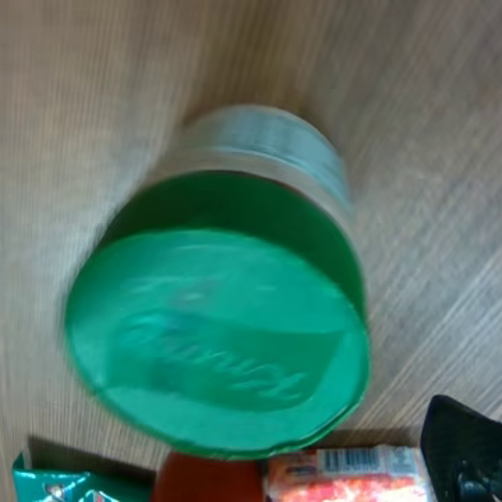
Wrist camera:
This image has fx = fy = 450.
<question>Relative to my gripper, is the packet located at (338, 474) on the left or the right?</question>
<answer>right</answer>
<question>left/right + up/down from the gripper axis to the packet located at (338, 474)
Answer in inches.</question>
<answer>right by 2.5, then down by 4.5</answer>
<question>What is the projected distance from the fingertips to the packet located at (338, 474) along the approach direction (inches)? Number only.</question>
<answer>3.1</answer>
